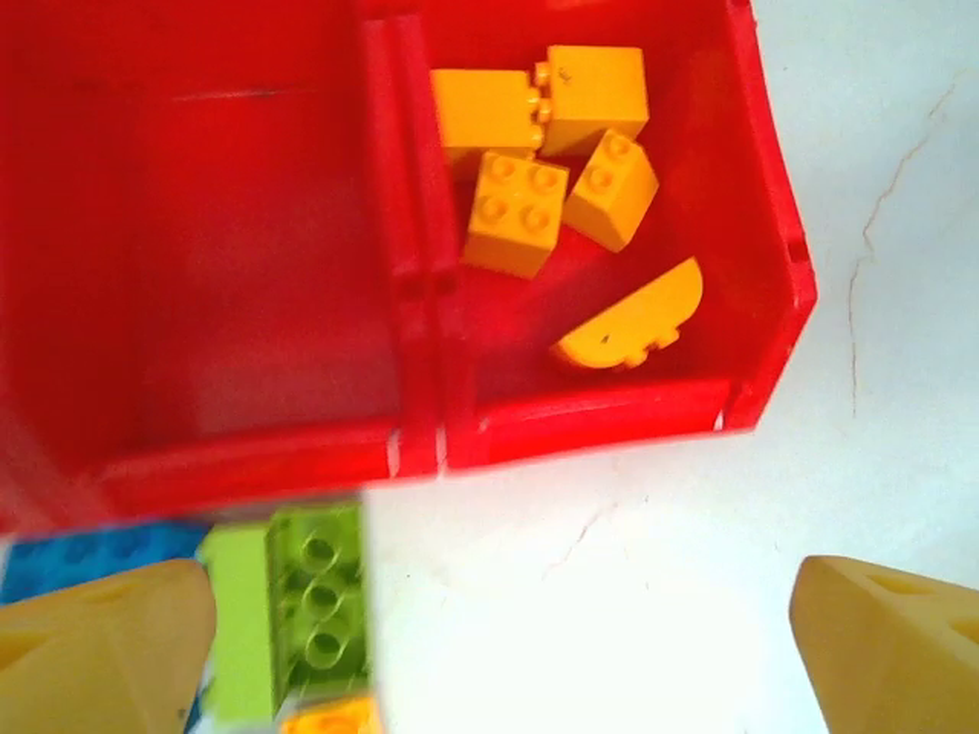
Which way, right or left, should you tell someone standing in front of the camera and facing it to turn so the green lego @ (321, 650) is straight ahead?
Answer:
right
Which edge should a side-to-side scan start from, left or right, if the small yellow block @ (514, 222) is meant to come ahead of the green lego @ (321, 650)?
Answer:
right
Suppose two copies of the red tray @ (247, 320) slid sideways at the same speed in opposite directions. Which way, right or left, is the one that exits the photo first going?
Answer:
left
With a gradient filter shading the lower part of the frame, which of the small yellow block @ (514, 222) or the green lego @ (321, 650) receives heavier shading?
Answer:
the green lego
